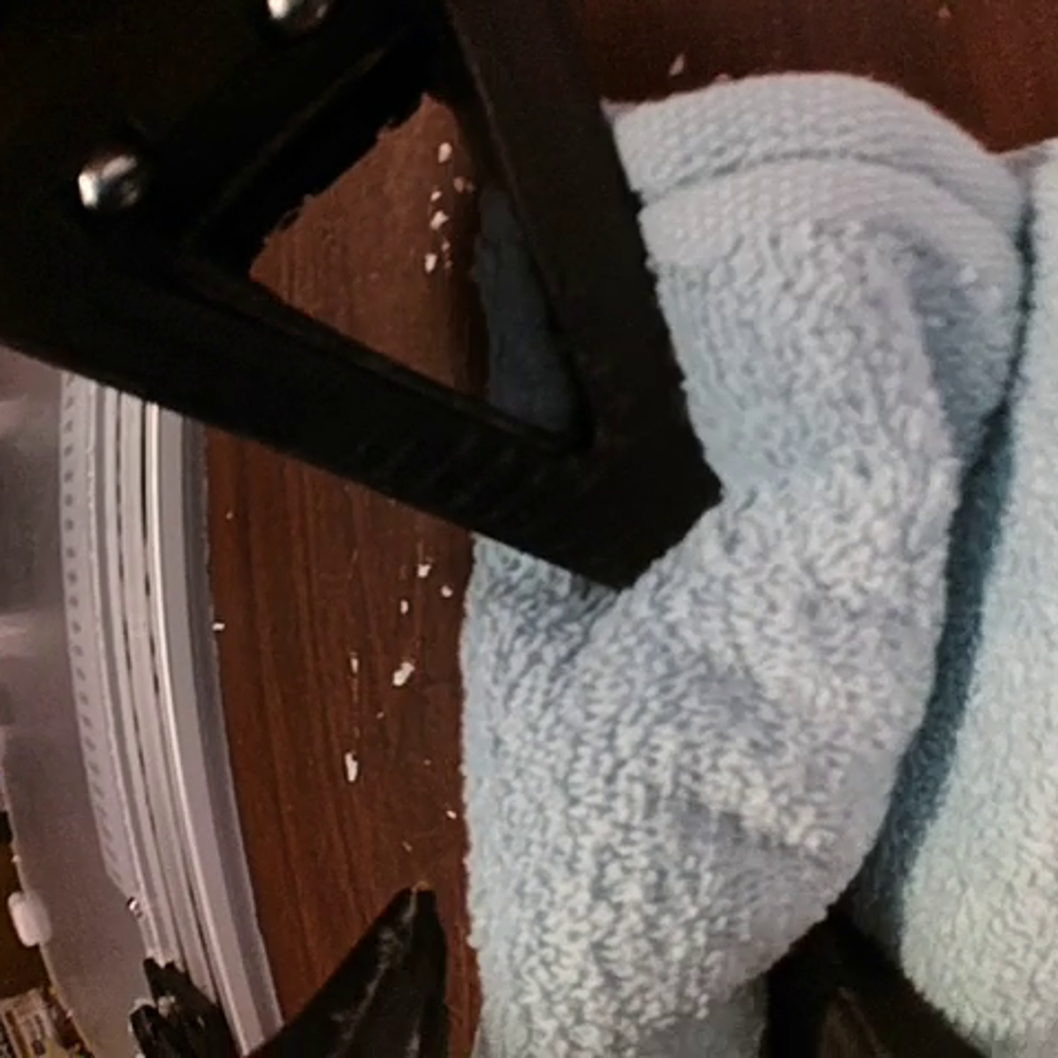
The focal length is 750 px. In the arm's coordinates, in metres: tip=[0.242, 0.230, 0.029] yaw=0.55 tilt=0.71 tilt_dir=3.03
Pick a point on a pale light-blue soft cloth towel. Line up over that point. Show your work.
Pale light-blue soft cloth towel: at (922, 325)
Where the gripper would land: (683, 868)
Error right in the image ~ 0.041 m
Error up in the image ~ 0.071 m
Image right, in the arm's axes = (cos(yaw), sin(yaw)) = (cos(0.55), sin(0.55)) = (0.853, 0.523)
Image up, in the arm's axes = (-sin(yaw), cos(yaw)) = (-0.523, 0.853)
Move = error right * image right + error up * image up = 0.041 * (0.853, 0.523) + 0.071 * (-0.523, 0.853) = (-0.002, 0.082) m
Target = tip + move = (0.242, 0.230) + (-0.002, 0.082) = (0.240, 0.312) m
Distance to move = sqrt((-0.002)**2 + 0.082**2) = 0.082 m
Lined up before moving (within 0.02 m)? 0.082 >= 0.02, so no
